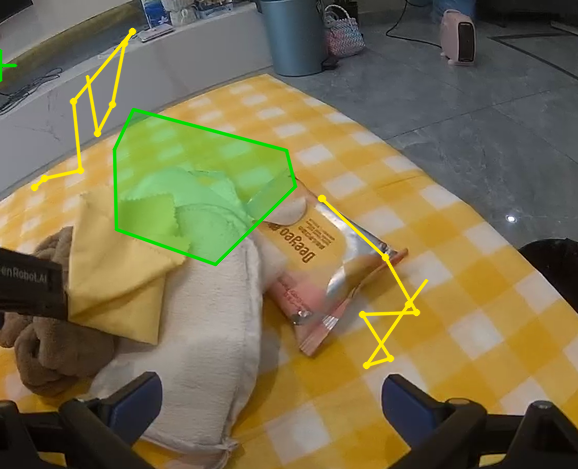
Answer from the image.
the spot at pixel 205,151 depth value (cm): 38.7
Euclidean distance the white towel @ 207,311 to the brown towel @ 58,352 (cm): 9.5
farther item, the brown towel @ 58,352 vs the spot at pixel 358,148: spot at pixel 358,148
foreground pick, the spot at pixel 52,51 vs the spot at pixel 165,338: spot at pixel 165,338
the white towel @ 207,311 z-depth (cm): 20.6
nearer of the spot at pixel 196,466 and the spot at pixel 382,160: spot at pixel 196,466
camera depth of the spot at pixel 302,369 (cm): 20.9
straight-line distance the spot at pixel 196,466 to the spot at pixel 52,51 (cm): 181.2
